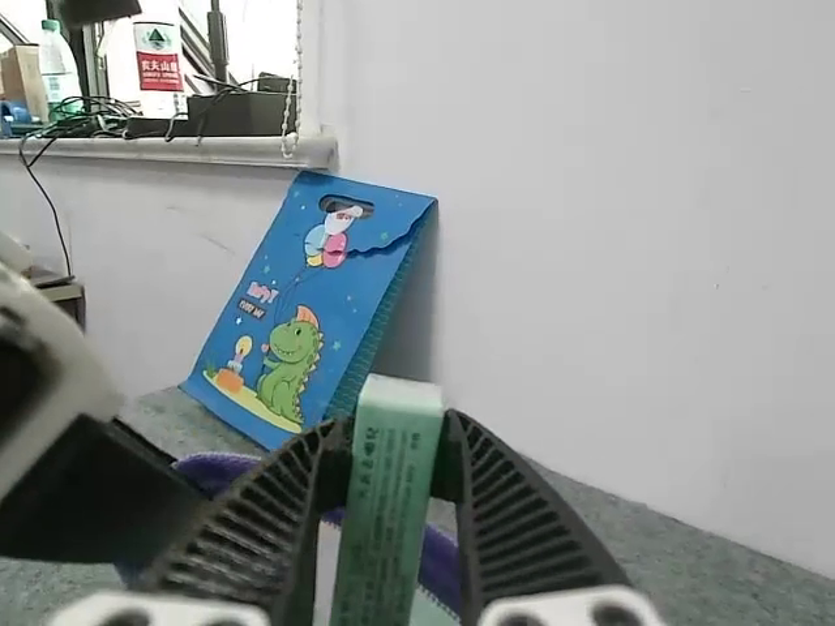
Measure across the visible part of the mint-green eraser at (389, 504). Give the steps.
Actual span: about 1.6 cm
Edge pixels: (347, 499), (427, 509)
Span in pixels = sqrt((427 - 347)^2 + (509 - 499)^2) = 81 px
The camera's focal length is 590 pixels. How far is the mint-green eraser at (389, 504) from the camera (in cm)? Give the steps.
Depth = focal length * actual span / span in pixels = 590 * 1.6 / 81 = 11.7 cm
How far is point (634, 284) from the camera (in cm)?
43.6
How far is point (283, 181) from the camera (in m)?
0.65
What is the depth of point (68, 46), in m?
1.14
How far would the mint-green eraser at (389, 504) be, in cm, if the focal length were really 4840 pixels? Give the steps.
Depth = focal length * actual span / span in pixels = 4840 * 1.6 / 81 = 95.6 cm
